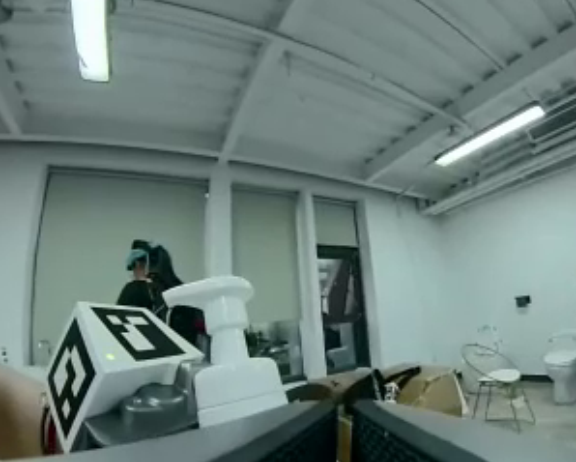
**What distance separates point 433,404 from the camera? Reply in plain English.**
The z-distance from the camera to point 433,404 is 1.457 meters.

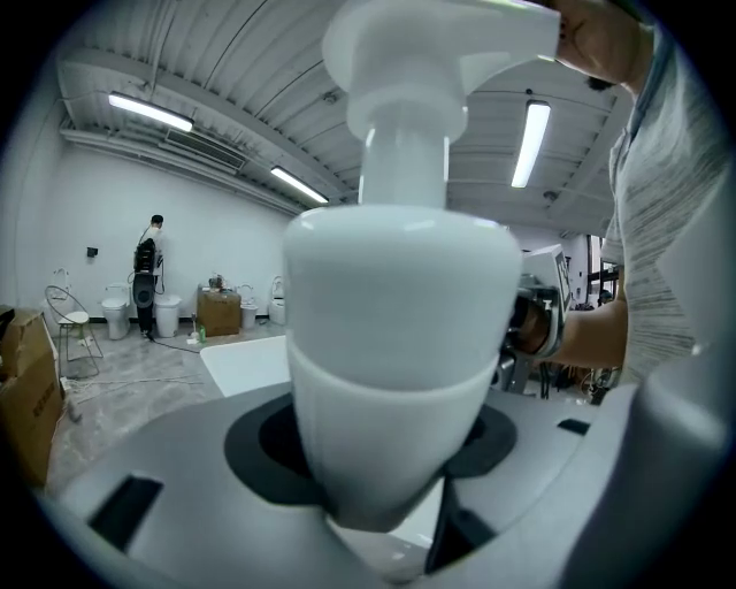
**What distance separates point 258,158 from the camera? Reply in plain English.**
The z-distance from the camera to point 258,158 is 2.098 meters.

